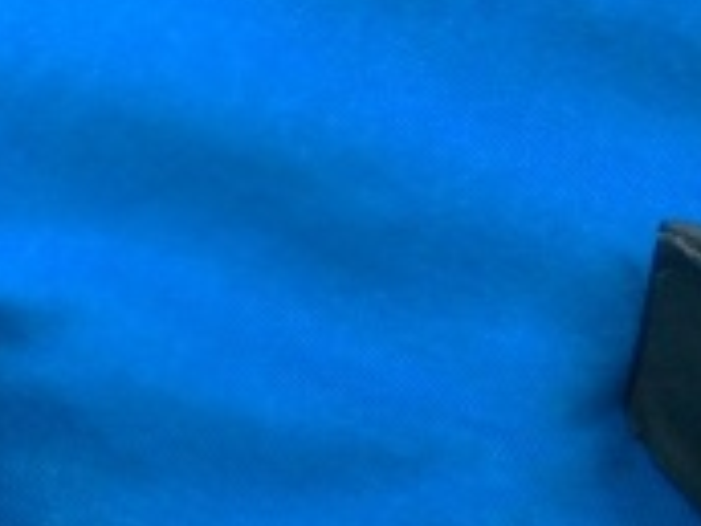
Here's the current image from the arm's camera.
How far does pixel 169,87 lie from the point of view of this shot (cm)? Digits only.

10.3

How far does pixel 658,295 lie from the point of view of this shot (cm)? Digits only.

9.5

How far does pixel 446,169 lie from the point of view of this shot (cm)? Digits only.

10.7

